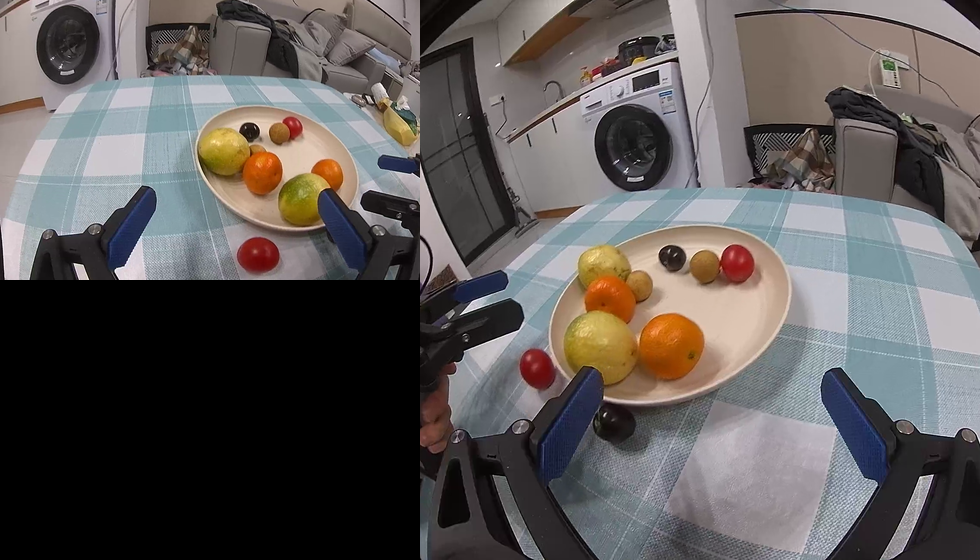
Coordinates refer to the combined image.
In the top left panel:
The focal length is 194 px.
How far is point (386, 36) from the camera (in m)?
1.72
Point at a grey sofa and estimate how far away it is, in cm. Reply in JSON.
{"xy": [243, 45], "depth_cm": 87.7}
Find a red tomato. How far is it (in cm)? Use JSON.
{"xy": [293, 127], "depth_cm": 26.2}
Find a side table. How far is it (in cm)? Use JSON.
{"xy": [377, 116], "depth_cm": 65.0}
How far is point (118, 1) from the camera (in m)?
0.71
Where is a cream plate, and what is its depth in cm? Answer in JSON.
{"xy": [317, 152], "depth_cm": 25.9}
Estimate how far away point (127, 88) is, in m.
0.34
